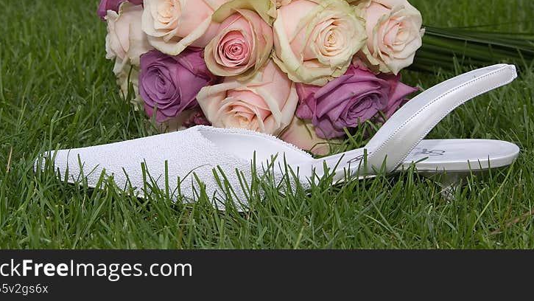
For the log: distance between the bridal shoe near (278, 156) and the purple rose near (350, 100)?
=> 6.1 cm.
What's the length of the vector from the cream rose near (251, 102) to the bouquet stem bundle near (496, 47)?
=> 23.2 cm.
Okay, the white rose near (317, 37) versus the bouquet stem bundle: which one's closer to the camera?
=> The white rose.
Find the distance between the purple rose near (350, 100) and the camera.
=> 74.8 cm.
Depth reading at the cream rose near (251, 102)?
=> 74.2 cm.
